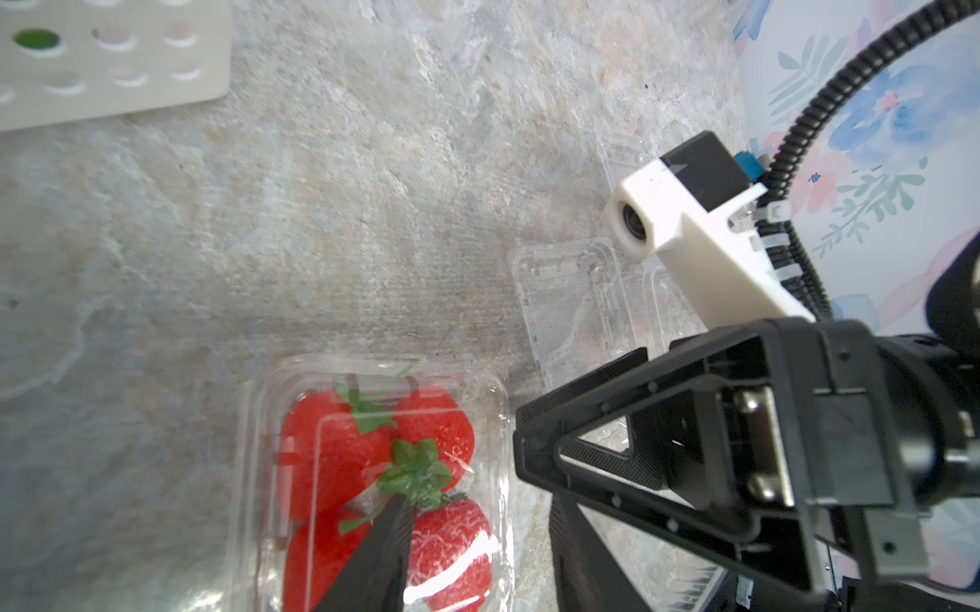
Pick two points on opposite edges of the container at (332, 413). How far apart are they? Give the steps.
Actual span ~ 12.8 cm
Edge pixels: (235, 483), (507, 483)
Span in the image = 507 - 235 = 272 px
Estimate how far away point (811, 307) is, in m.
0.134
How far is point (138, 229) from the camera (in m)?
0.120
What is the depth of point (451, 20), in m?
0.213
